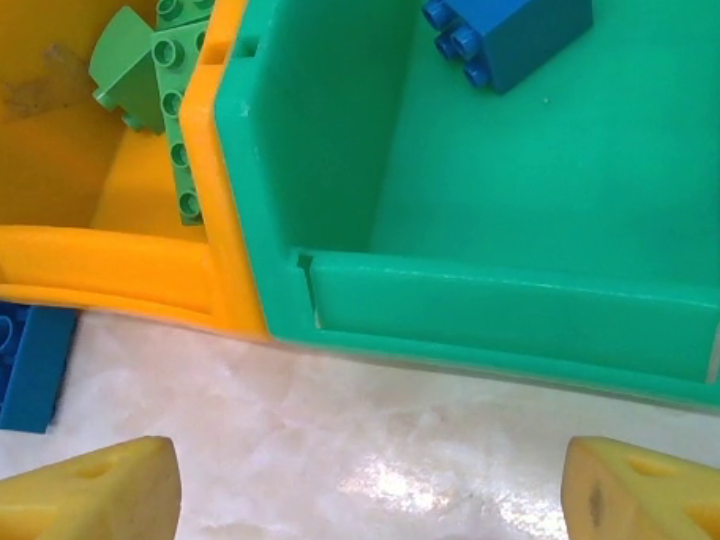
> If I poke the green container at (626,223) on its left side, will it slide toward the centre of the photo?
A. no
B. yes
A. no
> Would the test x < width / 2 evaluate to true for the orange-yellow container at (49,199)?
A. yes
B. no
A. yes
